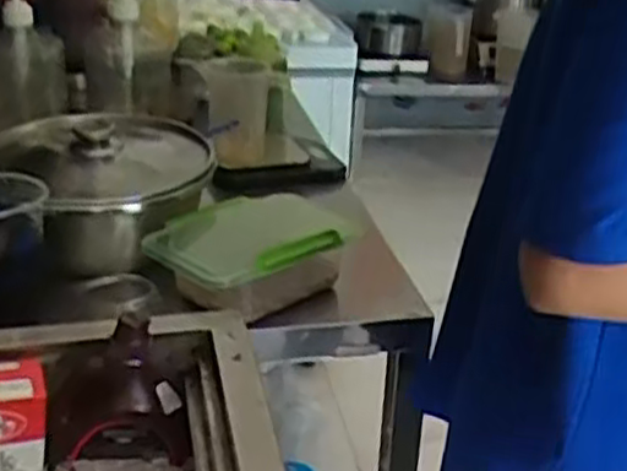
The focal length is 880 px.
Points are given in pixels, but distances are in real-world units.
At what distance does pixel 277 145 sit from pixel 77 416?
2.155ft

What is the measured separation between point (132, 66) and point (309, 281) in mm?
562

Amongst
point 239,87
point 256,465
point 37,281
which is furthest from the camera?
point 239,87

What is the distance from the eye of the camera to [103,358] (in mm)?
759

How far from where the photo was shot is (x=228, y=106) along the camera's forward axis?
1.25m

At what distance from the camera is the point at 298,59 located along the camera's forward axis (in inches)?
78.09

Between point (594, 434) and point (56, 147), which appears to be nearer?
point (594, 434)

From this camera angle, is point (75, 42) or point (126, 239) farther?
point (75, 42)

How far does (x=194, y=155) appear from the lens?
1.06 m

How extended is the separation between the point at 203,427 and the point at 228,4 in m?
1.37

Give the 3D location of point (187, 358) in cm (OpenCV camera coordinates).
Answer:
(-11.7, 11.5, 82.5)

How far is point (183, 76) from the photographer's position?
142.6 centimetres

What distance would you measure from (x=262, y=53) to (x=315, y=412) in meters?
0.65

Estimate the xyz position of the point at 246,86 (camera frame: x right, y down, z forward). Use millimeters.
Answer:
(-87, -195, 1159)

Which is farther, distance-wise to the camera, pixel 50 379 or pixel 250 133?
pixel 250 133

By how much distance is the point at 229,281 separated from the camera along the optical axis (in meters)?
0.86

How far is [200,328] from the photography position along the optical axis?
80.9 cm

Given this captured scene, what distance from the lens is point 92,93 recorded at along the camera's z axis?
55.99 inches

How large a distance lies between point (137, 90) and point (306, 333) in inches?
24.89

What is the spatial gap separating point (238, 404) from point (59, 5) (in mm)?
863

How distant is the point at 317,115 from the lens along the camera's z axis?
1889mm

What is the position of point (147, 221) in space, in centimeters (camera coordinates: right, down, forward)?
(-18.1, -1.5, 97.0)

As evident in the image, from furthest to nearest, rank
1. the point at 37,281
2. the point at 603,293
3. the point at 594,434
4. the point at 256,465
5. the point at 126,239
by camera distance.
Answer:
the point at 126,239 → the point at 37,281 → the point at 594,434 → the point at 256,465 → the point at 603,293
